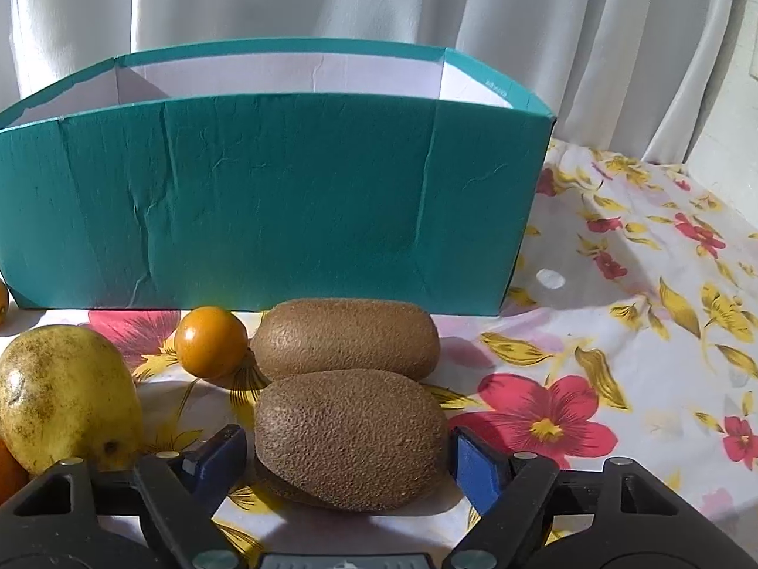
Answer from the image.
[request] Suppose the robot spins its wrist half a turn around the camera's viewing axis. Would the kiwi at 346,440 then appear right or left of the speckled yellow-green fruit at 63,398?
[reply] Left
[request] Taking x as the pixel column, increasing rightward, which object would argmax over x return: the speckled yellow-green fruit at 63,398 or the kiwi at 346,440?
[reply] The kiwi
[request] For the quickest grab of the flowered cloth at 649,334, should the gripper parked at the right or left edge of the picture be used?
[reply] Right
